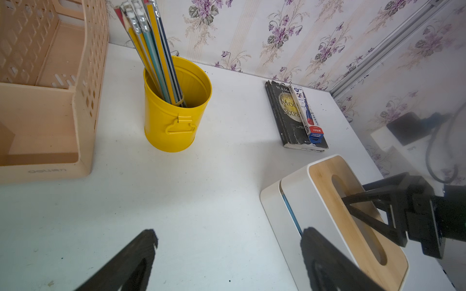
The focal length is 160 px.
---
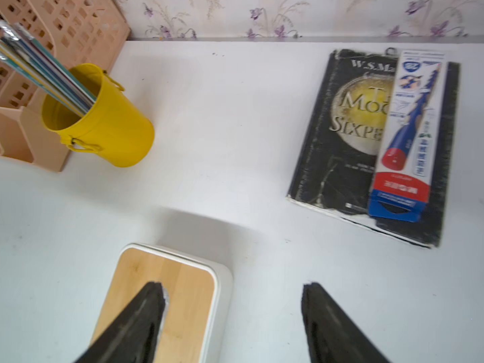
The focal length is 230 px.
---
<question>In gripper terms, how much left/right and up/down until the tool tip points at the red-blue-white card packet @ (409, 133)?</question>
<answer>Approximately 19.9 cm right and 0.6 cm up.</answer>
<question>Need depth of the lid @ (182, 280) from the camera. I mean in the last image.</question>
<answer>Roughly 22.8 cm.</answer>
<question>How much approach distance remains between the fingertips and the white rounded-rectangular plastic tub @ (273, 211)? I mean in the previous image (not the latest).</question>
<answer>Estimated 14.5 cm.</answer>
